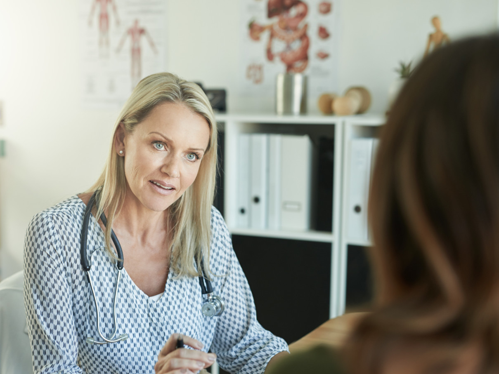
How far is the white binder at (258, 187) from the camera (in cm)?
254.1
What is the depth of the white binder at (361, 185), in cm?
238.1
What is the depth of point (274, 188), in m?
2.52
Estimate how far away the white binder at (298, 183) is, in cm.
247.7
